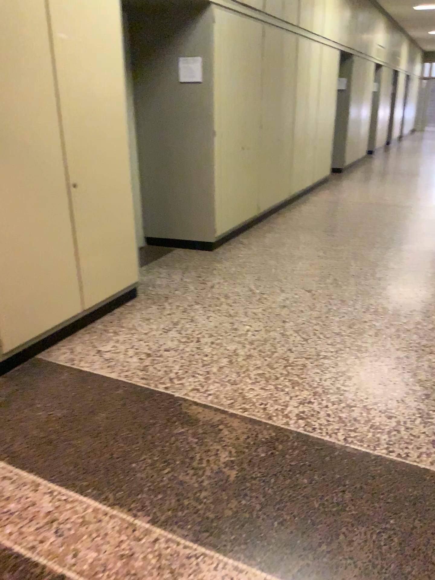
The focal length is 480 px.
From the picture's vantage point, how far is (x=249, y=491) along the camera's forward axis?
1.88m

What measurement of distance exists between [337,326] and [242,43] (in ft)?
9.48

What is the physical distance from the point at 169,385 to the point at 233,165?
2.84 metres

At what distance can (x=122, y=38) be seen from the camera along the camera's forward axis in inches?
122

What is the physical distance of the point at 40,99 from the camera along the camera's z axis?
8.53ft

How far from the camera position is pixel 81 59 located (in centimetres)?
284

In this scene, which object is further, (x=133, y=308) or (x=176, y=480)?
(x=133, y=308)

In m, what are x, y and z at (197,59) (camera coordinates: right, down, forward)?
(-0.18, -2.03, 4.37)

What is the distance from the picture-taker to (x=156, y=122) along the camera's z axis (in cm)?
462

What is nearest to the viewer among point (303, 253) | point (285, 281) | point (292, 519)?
point (292, 519)

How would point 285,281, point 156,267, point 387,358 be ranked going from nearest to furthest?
point 387,358
point 285,281
point 156,267

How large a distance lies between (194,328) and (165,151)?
85.1 inches

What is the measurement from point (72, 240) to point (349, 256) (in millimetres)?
2767

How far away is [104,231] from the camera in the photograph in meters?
3.27

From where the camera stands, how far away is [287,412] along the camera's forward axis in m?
2.37

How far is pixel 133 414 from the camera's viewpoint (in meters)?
2.35

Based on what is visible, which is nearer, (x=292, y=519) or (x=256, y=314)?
(x=292, y=519)

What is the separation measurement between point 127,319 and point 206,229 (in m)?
1.72

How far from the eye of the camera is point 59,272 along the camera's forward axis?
2936 millimetres

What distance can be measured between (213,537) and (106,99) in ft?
8.52

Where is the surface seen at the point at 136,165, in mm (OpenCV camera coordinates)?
(-772, -1132, 4629)

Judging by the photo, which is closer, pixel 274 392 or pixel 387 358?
pixel 274 392

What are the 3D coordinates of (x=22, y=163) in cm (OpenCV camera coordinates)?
(-102, -63, 254)
